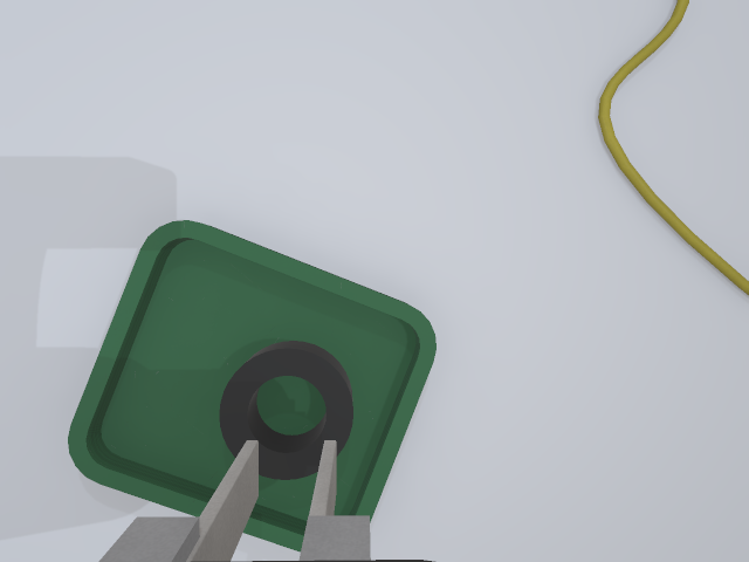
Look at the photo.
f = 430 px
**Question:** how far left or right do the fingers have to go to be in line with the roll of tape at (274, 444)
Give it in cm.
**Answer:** left by 1.2

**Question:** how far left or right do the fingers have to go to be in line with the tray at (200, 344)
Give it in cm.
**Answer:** left by 4.7

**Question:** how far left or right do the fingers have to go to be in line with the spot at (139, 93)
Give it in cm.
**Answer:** left by 7.3

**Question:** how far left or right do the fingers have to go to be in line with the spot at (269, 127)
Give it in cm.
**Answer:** left by 1.7

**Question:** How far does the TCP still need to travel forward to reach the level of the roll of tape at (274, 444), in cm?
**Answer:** 3.0

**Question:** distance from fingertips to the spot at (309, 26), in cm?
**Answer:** 18.6

